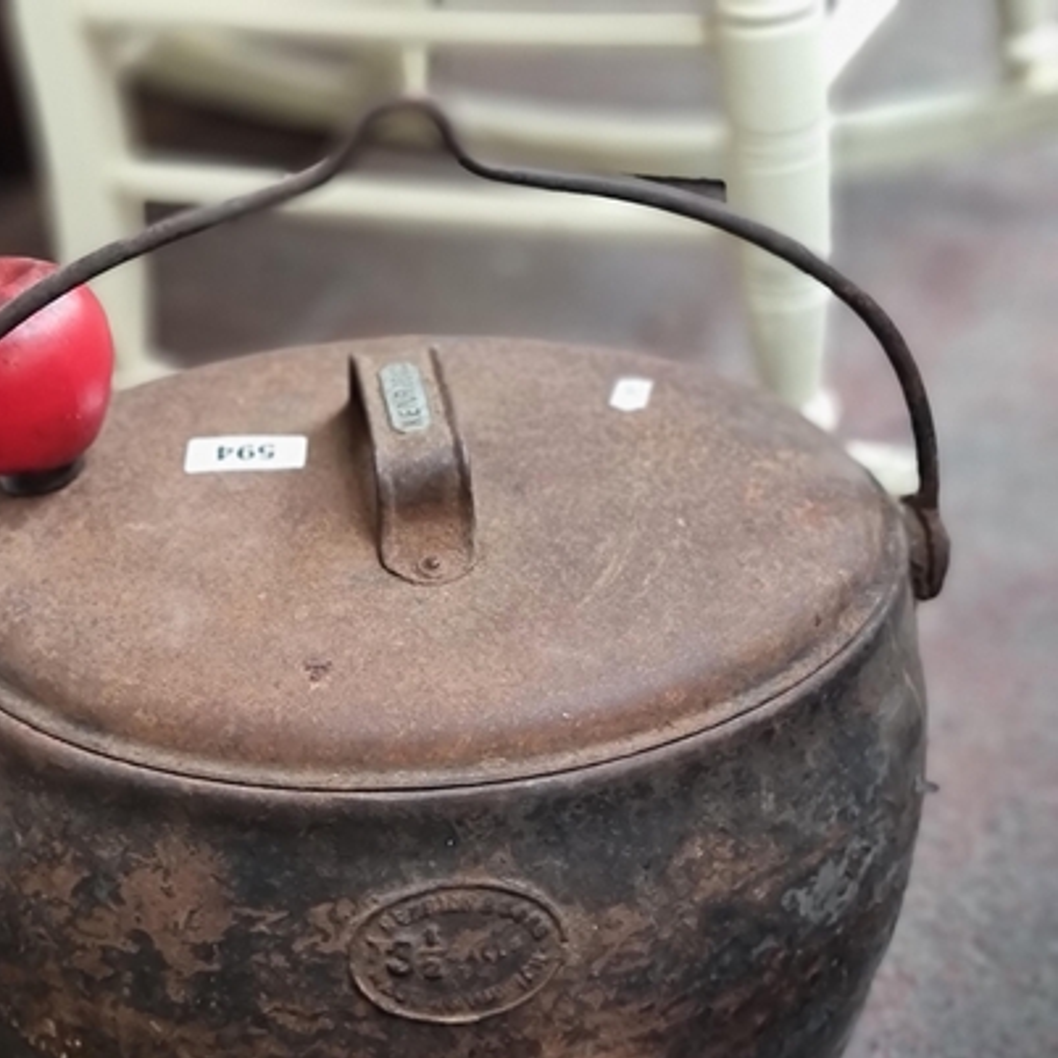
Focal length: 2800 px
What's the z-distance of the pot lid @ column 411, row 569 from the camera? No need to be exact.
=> Depth: 102cm.
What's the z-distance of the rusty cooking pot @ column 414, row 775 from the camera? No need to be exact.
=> Depth: 97cm.
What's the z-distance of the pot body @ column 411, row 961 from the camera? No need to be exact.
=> Depth: 99cm.
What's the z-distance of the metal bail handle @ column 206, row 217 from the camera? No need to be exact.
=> Depth: 99cm.
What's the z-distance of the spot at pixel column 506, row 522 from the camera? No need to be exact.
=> Depth: 105cm.
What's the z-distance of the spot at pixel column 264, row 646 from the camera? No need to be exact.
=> Depth: 100cm.
